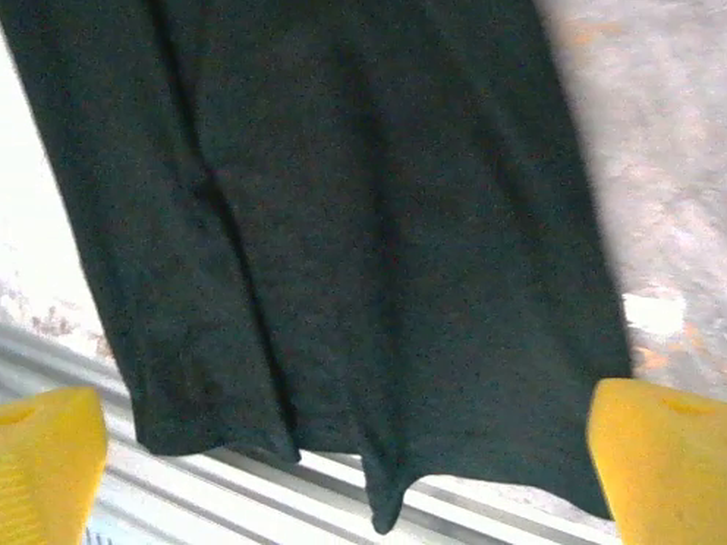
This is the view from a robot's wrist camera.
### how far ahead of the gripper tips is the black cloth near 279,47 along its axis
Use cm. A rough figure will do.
16 cm

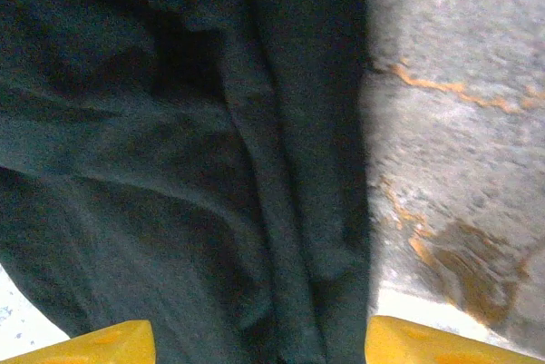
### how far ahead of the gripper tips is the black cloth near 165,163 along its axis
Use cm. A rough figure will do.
4 cm

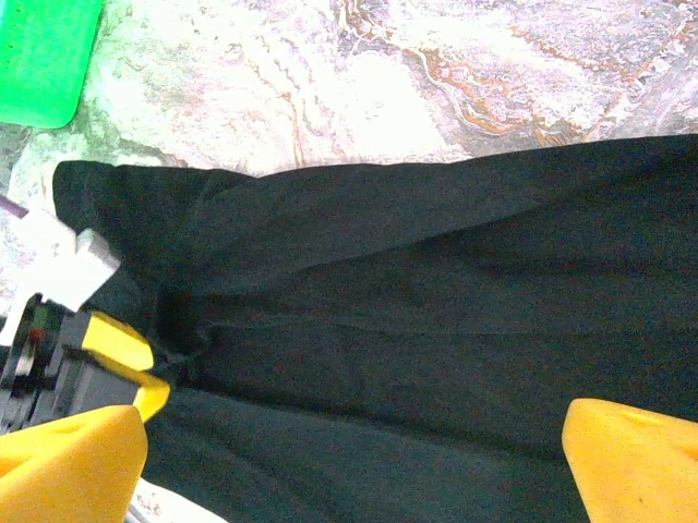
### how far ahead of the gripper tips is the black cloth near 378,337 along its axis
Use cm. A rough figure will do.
15 cm

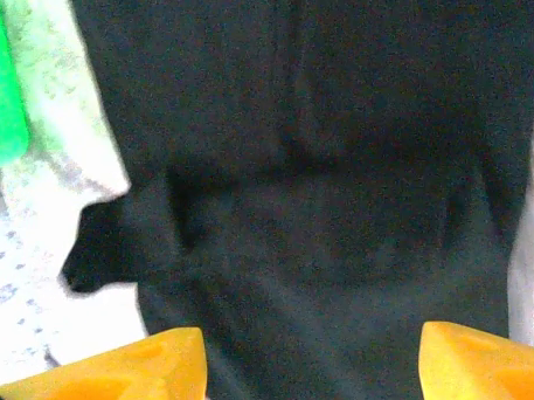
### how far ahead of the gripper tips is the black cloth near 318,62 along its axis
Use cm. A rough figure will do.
12 cm

